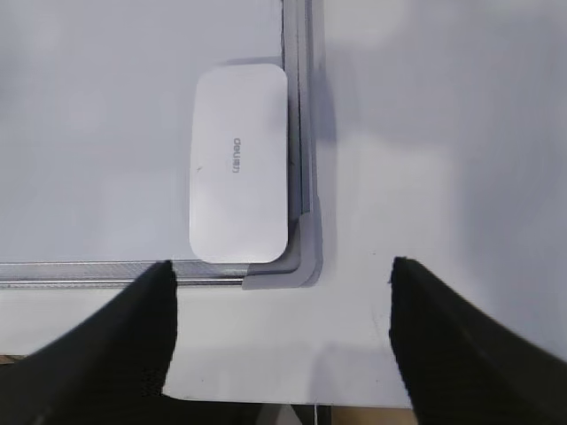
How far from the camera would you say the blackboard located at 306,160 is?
About 11.7 inches

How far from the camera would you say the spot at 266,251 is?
About 10.3 inches

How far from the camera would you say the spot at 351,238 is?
About 11.7 inches

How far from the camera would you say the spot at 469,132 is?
About 11.8 inches

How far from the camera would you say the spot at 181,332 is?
About 11.7 inches

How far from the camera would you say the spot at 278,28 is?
About 12.9 inches

